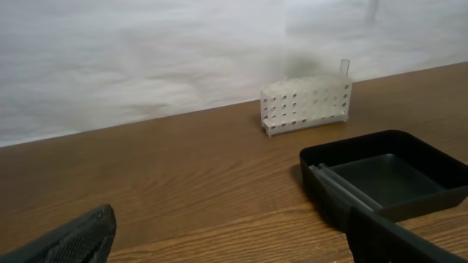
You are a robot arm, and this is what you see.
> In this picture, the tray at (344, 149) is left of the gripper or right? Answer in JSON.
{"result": "right"}
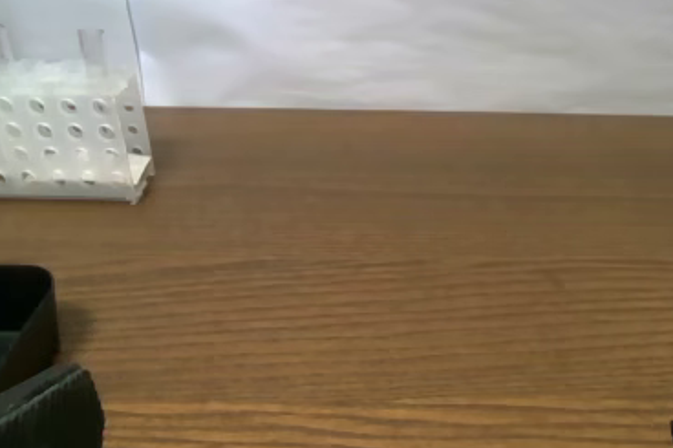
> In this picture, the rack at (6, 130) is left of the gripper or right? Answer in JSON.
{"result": "left"}
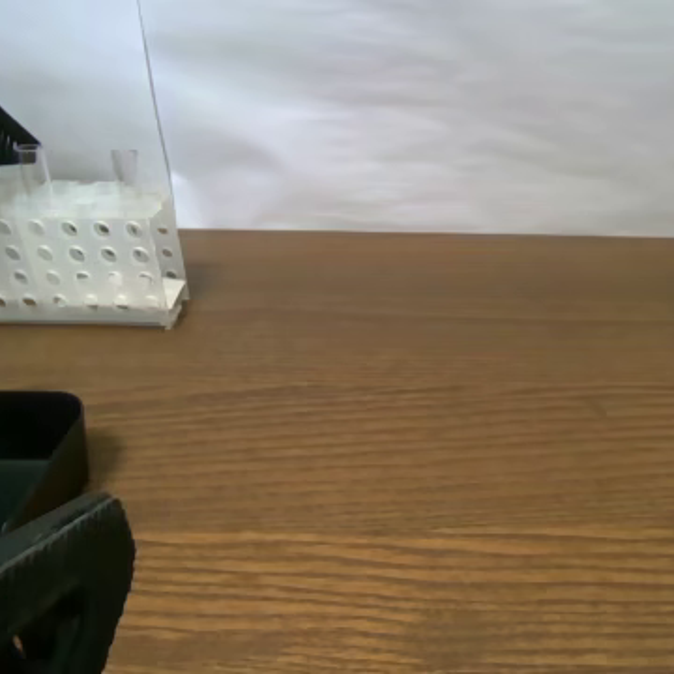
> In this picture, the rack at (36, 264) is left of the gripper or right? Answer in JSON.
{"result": "left"}
